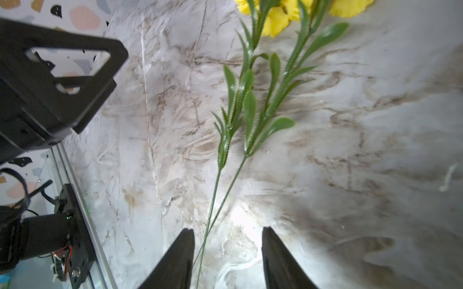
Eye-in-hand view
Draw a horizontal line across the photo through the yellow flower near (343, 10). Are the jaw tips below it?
yes
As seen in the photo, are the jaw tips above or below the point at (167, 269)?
above
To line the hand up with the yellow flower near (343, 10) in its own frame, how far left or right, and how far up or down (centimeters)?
right by 9.6 cm, up by 12.1 cm
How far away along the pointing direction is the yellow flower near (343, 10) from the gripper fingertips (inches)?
4.2 in
